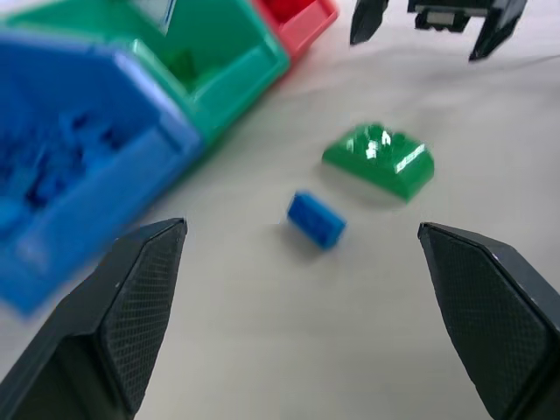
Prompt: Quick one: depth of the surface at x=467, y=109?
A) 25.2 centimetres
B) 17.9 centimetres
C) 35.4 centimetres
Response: A)

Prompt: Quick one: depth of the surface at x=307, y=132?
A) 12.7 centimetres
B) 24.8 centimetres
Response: B)

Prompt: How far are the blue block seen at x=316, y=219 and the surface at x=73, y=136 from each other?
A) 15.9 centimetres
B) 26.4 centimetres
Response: A)

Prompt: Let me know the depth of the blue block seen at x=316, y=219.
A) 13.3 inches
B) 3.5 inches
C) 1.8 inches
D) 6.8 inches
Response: D)

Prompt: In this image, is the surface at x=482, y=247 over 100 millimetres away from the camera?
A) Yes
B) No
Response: B)

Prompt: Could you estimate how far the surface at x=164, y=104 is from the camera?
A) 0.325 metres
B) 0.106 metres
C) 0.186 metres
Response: C)

